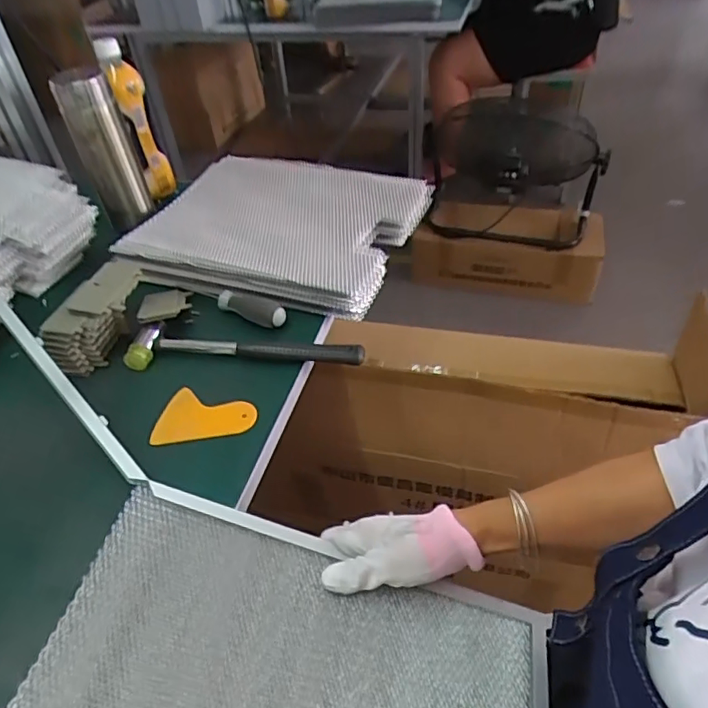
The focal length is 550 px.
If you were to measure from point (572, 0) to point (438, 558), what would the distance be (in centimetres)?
203.4

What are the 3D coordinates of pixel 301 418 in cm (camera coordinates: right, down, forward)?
(-6.6, 8.1, 69.0)

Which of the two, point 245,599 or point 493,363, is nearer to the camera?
point 245,599

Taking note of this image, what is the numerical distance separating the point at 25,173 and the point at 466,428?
0.599 meters

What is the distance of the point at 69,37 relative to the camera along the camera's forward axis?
26.55 inches

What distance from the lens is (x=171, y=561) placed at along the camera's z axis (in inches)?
16.20

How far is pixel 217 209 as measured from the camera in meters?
0.762

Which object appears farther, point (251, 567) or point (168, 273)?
point (168, 273)

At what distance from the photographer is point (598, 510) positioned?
40.3 centimetres

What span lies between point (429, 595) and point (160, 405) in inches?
13.07

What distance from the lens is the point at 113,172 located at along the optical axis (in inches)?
29.27

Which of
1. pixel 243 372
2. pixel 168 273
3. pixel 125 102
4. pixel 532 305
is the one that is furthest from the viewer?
pixel 532 305

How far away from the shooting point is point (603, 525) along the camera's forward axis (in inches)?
15.84

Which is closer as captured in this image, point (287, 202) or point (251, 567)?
point (251, 567)

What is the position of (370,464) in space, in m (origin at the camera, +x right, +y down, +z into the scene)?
(0.021, 0.145, 0.717)

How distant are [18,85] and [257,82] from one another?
2158 mm

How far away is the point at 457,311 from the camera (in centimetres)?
186.8

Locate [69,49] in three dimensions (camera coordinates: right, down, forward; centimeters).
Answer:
(-35.5, -37.9, 68.1)

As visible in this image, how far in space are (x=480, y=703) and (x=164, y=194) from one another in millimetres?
765

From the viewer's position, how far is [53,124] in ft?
2.509

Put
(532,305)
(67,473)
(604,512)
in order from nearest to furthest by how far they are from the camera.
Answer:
(604,512)
(67,473)
(532,305)

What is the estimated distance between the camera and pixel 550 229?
5.913ft

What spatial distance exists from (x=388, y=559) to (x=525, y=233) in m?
1.572
